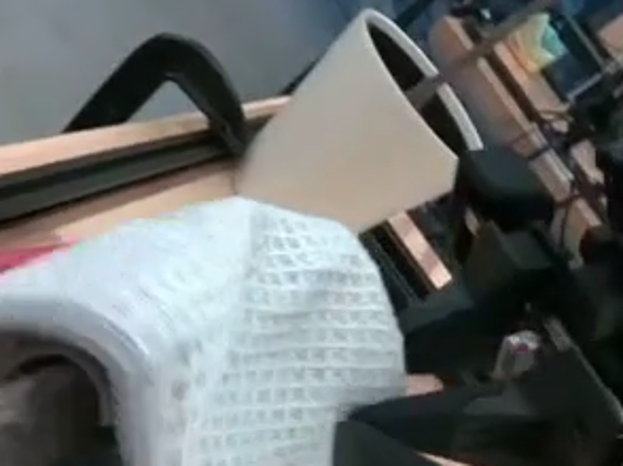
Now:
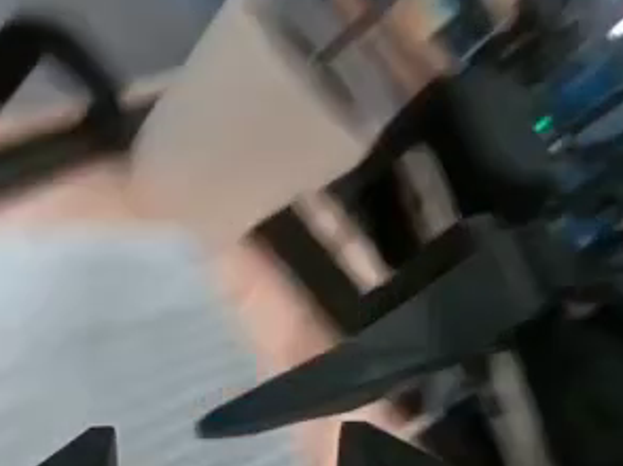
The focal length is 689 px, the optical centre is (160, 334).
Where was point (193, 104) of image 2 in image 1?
[305, 122]
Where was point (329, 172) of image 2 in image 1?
[426, 191]
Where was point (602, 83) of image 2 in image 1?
out of view
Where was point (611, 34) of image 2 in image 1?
out of view
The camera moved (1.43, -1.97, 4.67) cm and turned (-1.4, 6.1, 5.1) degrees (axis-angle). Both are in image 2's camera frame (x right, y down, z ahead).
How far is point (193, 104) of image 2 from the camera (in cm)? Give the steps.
Same point in image 1: (305, 122)
Lens distortion: small
Without the rotation = (305, 122) rotated by (1.4, -6.1, -5.1) degrees = (211, 98)
Disparity in x = 211 - 193 = 18 px
Pixels from centre = 211 - 160 = 51 px
Depth = (focal length * move right - pixels from centre * move ahead) / disparity = (689 * 1.43 - 51 * 4.67) / 18 = (985.27 - 238.17) / 18 = 747.1 / 18 = 41.5 cm
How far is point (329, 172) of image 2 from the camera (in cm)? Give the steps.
Same point in image 1: (426, 191)
Lens distortion: small
Without the rotation = (426, 191) rotated by (1.4, -6.1, -5.1) degrees = (332, 159)
Disparity in y = 159 - 172 = -13 px
Pixels from centre = 159 - 334 = -175 px
Depth = (focal length * move down - pixels from centre * move ahead) / disparity = (689 * (-1.97) - (-175) * 4.67) / (-13) = (-1357.33 - (-817.25)) / (-13) = -540.08 / (-13) = 41.5 cm
